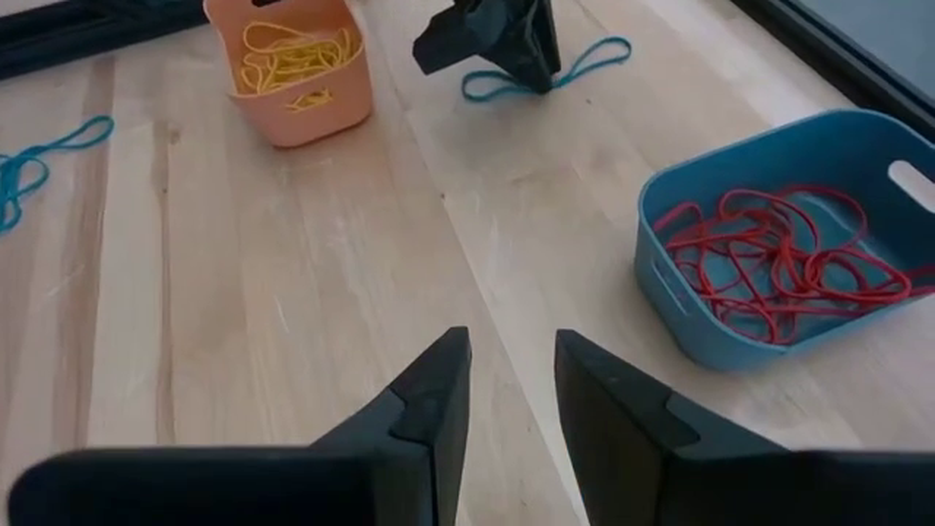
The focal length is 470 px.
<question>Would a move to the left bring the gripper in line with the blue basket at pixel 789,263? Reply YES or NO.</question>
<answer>NO</answer>
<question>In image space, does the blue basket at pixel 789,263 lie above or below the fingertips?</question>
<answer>The blue basket at pixel 789,263 appears above the fingertips in the photo.</answer>
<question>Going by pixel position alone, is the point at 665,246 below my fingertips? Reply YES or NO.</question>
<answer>NO.</answer>
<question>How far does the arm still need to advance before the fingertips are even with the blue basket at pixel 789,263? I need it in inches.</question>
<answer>The remaining forward travel before the fingers are even with the blue basket at pixel 789,263 is 6.0in.</answer>
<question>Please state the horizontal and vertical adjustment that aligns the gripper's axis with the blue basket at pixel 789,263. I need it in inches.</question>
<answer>To line the gripper up with the blue basket at pixel 789,263 in its own frame, it should move 6.6in to the right and 1.4in down.</answer>
